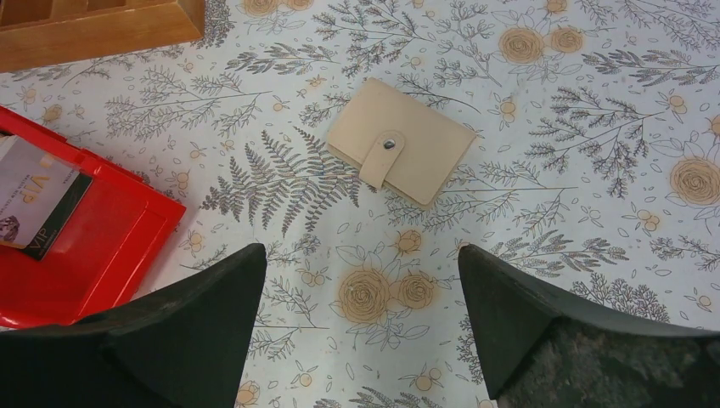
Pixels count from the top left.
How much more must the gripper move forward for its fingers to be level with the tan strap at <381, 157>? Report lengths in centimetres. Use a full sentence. Projected onto the approach axis, the distance from the fingertips to the tan strap at <381, 157> comes to 14.1 cm.
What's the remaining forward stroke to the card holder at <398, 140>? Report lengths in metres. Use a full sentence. The forward offset of the card holder at <398, 140> from the gripper's fingertips along the gripper's axis is 0.152 m.
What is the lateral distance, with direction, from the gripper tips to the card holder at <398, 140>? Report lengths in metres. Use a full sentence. The horizontal offset in the image from the tool tip to the card holder at <398, 140> is 0.029 m right.
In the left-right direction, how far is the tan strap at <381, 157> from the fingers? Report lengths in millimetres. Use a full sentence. Measured left/right from the fingertips, the tan strap at <381, 157> sits 15 mm right.
